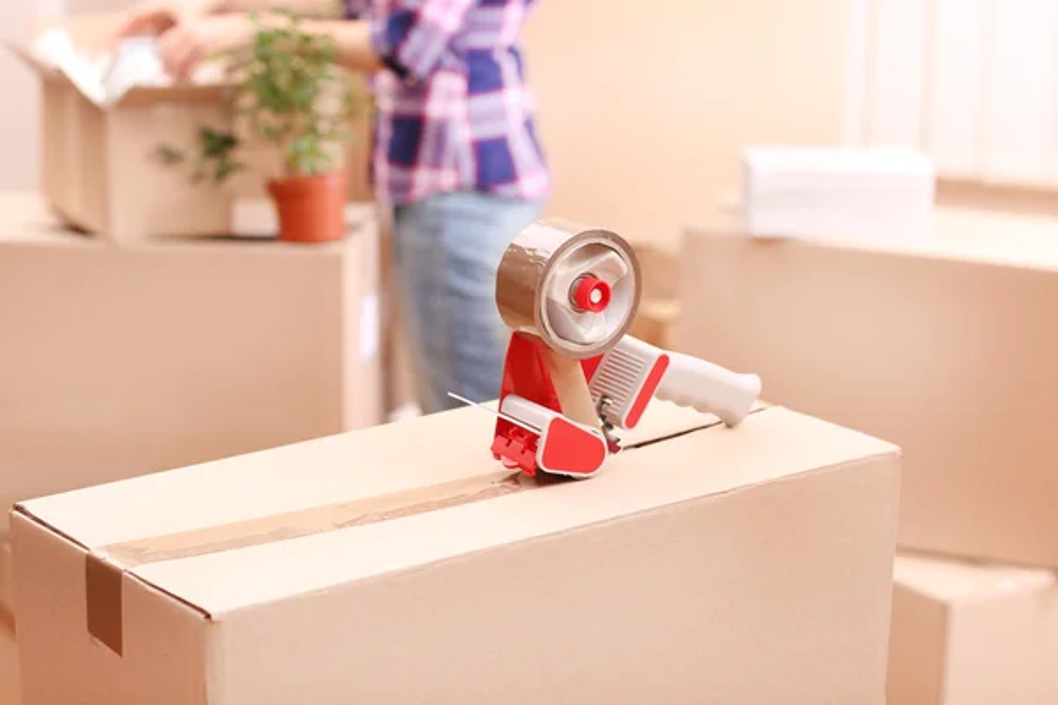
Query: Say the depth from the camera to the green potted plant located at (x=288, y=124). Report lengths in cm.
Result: In this image, the depth of the green potted plant located at (x=288, y=124) is roughly 284.5 centimetres.
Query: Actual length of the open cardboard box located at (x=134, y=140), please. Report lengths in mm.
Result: End to end, the open cardboard box located at (x=134, y=140) spans about 475 millimetres.
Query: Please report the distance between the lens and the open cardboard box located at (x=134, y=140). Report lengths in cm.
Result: From the viewpoint of this photo, the open cardboard box located at (x=134, y=140) is 285.3 centimetres away.
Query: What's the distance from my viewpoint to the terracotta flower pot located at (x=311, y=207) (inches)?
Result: Along the camera's viewing axis, the terracotta flower pot located at (x=311, y=207) is 110.8 inches out.
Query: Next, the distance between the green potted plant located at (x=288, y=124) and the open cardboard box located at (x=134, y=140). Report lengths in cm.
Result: In the real scene, the green potted plant located at (x=288, y=124) and the open cardboard box located at (x=134, y=140) are separated by 19.0 centimetres, point to point.
